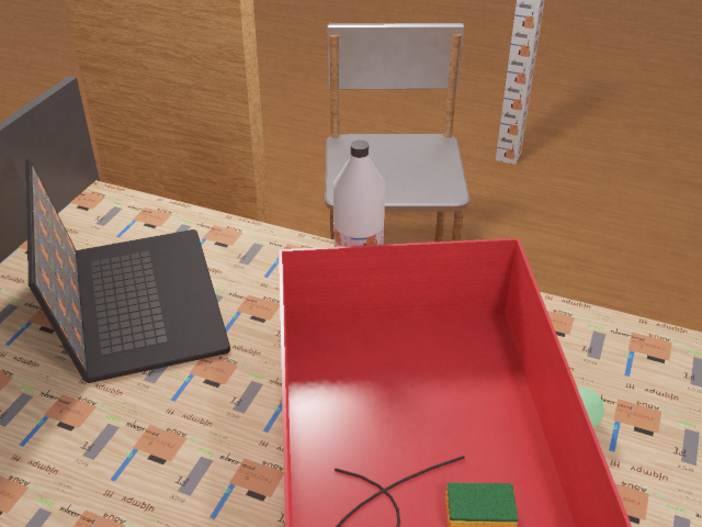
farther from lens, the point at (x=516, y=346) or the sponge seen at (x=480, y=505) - the point at (x=516, y=346)
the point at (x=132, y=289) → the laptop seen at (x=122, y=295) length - 0.02 m
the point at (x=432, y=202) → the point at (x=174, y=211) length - 0.98 m
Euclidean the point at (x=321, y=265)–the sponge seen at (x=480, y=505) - 0.47 m
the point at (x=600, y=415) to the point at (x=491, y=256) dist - 0.31 m
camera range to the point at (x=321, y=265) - 1.39 m
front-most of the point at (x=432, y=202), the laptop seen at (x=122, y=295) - the laptop seen at (x=122, y=295)
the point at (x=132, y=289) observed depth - 1.52 m
